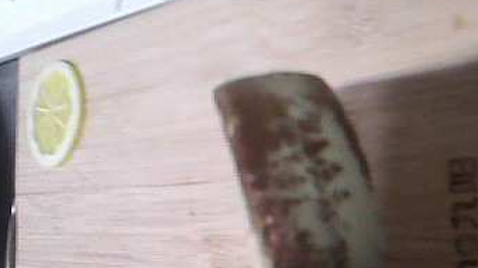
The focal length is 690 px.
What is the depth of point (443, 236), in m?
0.215
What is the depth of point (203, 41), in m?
0.305
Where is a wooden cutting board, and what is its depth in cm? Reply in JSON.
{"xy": [418, 11], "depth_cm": 22.9}
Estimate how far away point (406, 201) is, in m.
0.225
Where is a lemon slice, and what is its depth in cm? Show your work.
Location: (54, 110)
Edge pixels: (55, 62), (55, 165)
Apparent size = 165 - 62 = 103 px
True size: about 5.7 cm
Depth = focal length * true size / apparent size = 690 * 5.7 / 103 = 38.2 cm
